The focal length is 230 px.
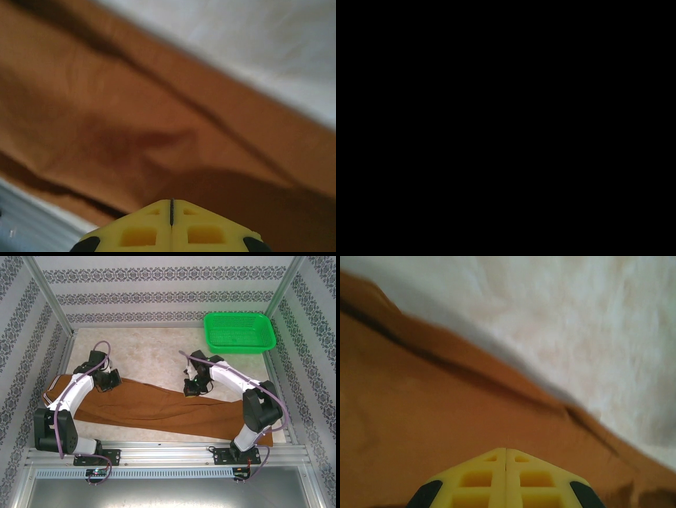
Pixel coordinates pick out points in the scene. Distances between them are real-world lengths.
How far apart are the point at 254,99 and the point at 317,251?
0.12 m

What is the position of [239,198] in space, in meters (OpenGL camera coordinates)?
(0.054, -0.055, -0.172)

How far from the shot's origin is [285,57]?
0.13 metres

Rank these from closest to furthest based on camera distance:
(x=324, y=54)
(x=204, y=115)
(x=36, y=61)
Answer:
(x=324, y=54), (x=204, y=115), (x=36, y=61)

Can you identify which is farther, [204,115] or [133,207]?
[133,207]

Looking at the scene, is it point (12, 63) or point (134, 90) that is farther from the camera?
point (12, 63)

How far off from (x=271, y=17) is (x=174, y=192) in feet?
0.48

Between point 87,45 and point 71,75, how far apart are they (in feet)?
0.10

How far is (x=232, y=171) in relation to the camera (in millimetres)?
167

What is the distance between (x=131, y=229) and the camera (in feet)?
0.23

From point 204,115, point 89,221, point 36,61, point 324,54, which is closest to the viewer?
point 324,54

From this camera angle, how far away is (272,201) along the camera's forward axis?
0.531 ft

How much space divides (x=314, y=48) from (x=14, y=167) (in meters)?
0.34

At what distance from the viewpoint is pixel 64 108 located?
0.696ft

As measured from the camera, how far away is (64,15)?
0.584ft

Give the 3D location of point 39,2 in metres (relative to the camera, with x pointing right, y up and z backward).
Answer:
(-0.103, 0.099, -0.183)

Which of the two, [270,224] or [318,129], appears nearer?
[318,129]

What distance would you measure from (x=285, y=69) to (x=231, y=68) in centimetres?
3.1

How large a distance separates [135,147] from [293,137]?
120 millimetres

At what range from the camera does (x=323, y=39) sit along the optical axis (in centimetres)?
11.8

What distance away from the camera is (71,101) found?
203 mm

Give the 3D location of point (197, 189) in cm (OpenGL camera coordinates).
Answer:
(2.4, -5.2, -18.4)

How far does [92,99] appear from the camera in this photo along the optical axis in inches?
7.50
